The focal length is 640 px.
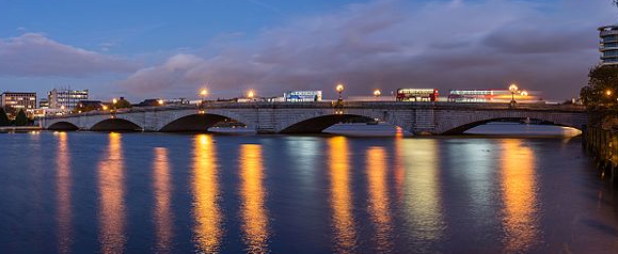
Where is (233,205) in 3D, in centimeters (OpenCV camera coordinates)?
(-262, 272, 2241)

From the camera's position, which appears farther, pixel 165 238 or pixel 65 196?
pixel 65 196

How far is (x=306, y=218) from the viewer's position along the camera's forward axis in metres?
19.6

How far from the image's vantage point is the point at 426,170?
3551cm

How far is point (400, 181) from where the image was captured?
97.3ft

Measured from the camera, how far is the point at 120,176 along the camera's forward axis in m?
33.8

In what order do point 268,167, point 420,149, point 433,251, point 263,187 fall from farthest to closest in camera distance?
point 420,149, point 268,167, point 263,187, point 433,251

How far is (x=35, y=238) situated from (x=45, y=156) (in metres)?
38.0

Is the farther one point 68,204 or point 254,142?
point 254,142

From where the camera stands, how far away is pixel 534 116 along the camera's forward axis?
250ft

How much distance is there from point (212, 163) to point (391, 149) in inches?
767

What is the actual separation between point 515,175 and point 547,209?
11605 millimetres

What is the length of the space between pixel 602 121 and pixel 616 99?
293 cm

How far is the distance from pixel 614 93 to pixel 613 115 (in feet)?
8.76

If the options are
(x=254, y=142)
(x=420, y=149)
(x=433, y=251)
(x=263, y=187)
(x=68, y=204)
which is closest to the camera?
(x=433, y=251)

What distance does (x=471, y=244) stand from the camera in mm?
15765

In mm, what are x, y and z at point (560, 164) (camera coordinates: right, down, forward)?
(15533, 2338, 39220)

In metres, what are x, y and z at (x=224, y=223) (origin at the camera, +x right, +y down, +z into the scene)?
(-2.44, 2.80, 18.75)

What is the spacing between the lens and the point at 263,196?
24.9 metres

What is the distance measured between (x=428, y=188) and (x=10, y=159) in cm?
3516

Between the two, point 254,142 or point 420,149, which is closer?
point 420,149

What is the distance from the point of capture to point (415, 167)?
123ft

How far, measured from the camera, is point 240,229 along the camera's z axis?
58.1ft
